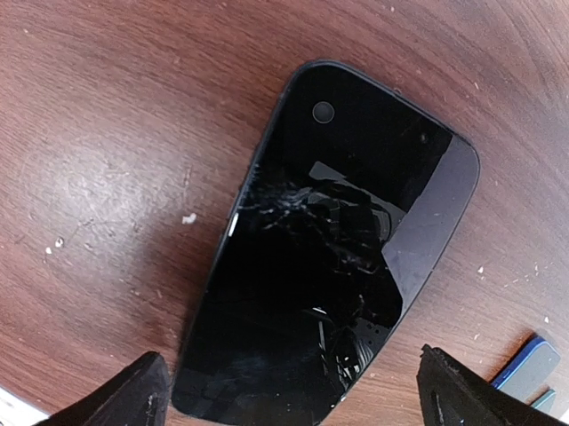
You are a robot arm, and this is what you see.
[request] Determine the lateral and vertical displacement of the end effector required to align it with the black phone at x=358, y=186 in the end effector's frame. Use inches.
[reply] 0.8 inches to the right; 2.3 inches up.
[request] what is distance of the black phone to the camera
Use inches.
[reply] Approx. 3.6 inches.
